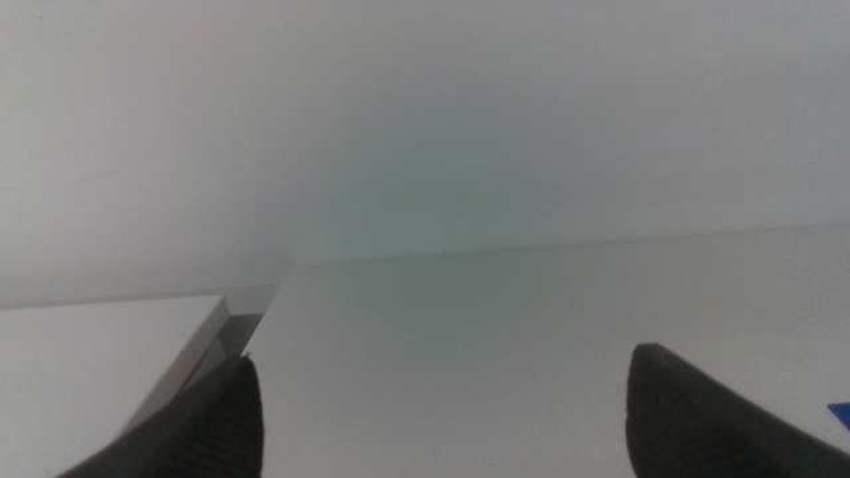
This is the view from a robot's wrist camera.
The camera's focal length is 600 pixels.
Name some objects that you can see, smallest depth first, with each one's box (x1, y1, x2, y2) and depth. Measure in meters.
white table: [247, 230, 850, 478]; 0.460 m
white table: [0, 296, 228, 478]; 0.502 m

